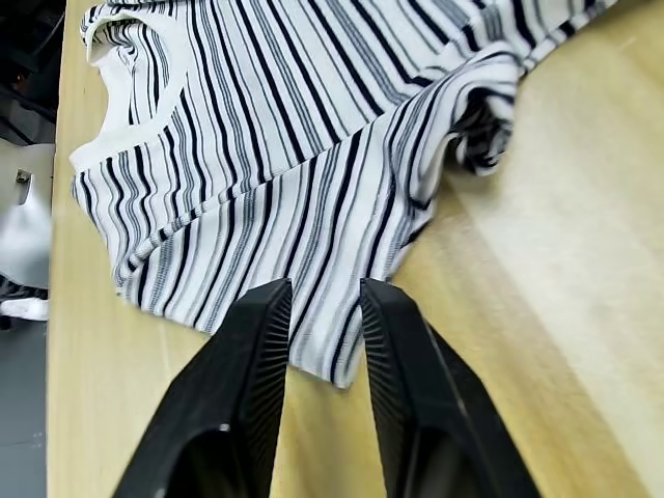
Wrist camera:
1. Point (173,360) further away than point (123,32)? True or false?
False
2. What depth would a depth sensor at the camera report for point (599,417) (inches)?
2.9
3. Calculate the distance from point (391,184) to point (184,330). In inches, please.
4.3
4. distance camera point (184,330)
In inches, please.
5.6
